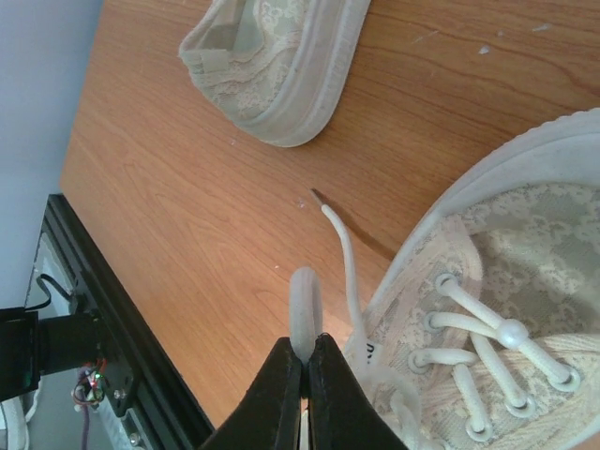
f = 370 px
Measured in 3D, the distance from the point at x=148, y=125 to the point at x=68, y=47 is 10.6 in.
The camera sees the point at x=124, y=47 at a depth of 17.7 in.
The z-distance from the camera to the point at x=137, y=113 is 16.5 in.
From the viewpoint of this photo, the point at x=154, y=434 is 14.4 in away.
